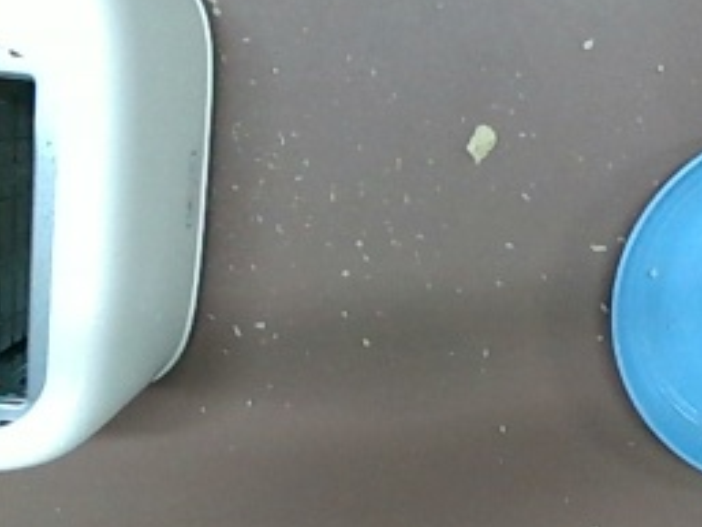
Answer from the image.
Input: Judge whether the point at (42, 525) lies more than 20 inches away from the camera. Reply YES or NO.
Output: YES
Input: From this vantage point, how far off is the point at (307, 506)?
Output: 59.6 centimetres
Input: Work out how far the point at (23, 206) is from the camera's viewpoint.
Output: 46.5 centimetres
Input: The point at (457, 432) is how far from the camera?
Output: 58.2 centimetres
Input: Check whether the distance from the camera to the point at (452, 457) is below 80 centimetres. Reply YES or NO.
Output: YES
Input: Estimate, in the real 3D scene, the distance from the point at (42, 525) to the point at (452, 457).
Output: 23.5 centimetres
